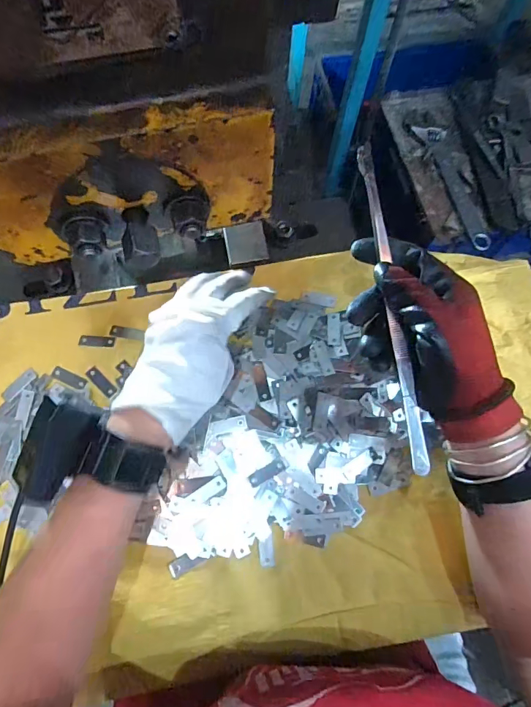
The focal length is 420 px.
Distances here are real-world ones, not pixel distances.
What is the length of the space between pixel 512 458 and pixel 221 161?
0.865 ft

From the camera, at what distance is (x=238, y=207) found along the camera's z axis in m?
0.27

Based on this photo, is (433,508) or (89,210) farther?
(433,508)

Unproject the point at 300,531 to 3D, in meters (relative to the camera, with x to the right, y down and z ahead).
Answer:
(0.030, 0.152, 0.360)

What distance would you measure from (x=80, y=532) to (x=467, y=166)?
0.80m

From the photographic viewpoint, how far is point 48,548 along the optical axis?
0.28 meters

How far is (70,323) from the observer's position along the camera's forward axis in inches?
16.15

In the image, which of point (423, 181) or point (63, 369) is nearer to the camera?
point (63, 369)

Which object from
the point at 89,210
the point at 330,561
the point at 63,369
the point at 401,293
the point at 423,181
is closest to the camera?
the point at 89,210

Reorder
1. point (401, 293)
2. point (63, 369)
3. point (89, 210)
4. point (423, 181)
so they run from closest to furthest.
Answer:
point (89, 210)
point (401, 293)
point (63, 369)
point (423, 181)

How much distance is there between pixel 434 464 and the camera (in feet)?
1.22

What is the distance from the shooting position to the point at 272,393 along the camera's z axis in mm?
389

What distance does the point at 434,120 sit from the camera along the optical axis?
2.512ft

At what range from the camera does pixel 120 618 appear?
1.092 ft

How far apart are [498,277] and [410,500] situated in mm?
233

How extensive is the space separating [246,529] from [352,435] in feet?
0.41

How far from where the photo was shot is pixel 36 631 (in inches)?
10.05

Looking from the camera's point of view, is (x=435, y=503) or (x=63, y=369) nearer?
(x=435, y=503)

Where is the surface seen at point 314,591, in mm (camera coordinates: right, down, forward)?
(40, 194, 342)

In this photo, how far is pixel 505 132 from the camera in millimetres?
747

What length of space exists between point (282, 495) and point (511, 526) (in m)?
0.17

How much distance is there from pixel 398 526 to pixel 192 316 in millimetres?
249

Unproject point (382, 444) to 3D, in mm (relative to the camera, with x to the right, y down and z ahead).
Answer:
(106, 83, 382)
